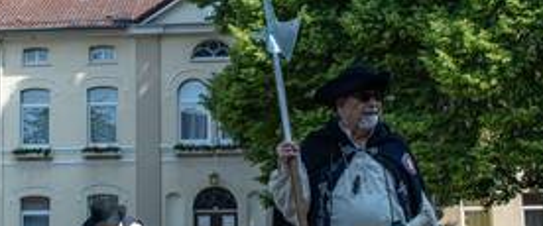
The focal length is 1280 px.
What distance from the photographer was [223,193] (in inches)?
1464

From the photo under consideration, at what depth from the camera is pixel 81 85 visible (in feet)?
124

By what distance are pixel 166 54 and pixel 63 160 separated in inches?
172

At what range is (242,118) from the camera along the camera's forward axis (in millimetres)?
25191

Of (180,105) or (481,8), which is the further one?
(180,105)

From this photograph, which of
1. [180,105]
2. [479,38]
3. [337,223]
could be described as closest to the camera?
[337,223]

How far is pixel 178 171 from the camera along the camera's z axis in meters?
37.1

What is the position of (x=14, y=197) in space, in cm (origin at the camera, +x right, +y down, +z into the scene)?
(-760, 250, 3764)

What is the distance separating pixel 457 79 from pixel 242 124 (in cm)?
593

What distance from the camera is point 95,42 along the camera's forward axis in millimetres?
37736

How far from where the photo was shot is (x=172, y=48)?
3738cm

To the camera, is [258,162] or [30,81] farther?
[30,81]

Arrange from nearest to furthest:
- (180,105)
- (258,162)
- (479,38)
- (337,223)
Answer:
(337,223) < (479,38) < (258,162) < (180,105)

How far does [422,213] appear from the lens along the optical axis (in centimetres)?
592

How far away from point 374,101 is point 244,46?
18185 millimetres

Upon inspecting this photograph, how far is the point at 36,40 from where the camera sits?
37.8m

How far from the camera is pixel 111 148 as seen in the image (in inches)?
1472

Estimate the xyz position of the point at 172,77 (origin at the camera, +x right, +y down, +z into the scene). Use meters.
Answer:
(-2.90, -1.03, 37.36)

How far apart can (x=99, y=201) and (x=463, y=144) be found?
11.3m

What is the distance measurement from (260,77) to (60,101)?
48.3ft

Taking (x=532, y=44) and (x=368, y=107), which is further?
(x=532, y=44)

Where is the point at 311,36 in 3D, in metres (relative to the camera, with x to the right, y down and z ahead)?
(0.74, -1.41, 23.74)

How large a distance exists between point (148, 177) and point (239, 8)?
13029mm
